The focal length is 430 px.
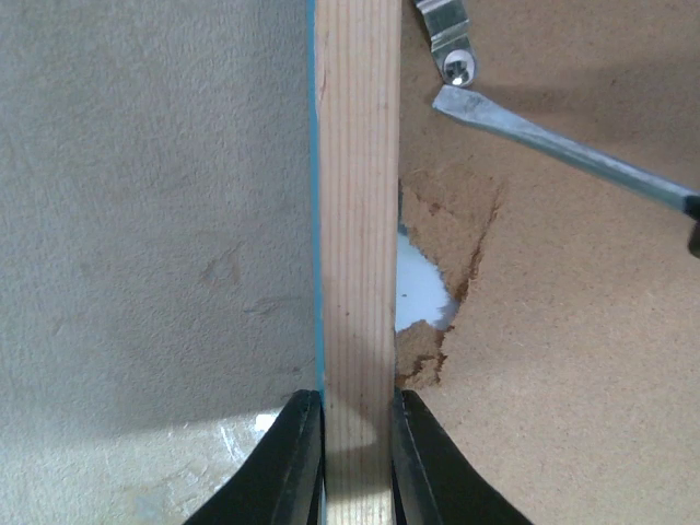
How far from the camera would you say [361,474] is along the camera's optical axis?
8.7cm

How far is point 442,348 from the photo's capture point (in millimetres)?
95

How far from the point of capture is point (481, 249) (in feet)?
0.295

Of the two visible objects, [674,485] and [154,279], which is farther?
[674,485]

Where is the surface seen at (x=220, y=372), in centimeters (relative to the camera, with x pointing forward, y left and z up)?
(9.8, 3.0, -2.5)

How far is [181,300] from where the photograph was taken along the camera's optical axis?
0.305 ft

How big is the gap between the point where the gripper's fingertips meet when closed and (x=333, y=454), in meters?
0.012

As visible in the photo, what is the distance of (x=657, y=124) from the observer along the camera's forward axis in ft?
0.298

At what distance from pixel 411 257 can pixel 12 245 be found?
8.1 cm

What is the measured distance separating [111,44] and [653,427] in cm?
15.2

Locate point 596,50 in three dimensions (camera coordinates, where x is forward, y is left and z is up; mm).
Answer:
(85, -49, 43)

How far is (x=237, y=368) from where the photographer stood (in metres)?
0.099

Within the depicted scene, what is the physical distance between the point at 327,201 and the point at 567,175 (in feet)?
0.174

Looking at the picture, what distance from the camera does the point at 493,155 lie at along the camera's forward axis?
8.7cm

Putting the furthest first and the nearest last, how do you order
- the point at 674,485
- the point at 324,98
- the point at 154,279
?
the point at 674,485, the point at 154,279, the point at 324,98

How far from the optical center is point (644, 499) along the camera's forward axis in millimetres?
114

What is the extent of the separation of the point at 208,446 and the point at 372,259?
6.4cm

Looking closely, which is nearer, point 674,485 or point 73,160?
point 73,160

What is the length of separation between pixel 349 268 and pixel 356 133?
2.3cm

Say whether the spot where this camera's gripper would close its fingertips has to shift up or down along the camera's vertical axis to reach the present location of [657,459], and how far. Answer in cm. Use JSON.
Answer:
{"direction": "down", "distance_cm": 1.8}

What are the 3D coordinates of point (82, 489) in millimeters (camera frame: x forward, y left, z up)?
(100, 63, -53)

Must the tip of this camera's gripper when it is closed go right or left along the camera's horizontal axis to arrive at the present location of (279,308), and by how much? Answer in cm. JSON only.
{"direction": "left", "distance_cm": 1.8}

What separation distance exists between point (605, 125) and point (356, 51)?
0.185 feet

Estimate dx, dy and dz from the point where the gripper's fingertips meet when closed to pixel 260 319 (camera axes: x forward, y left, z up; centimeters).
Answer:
(0.1, 2.2, 2.1)

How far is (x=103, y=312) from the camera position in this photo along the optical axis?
0.299 feet

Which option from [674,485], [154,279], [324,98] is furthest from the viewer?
[674,485]

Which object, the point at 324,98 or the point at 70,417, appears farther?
the point at 70,417
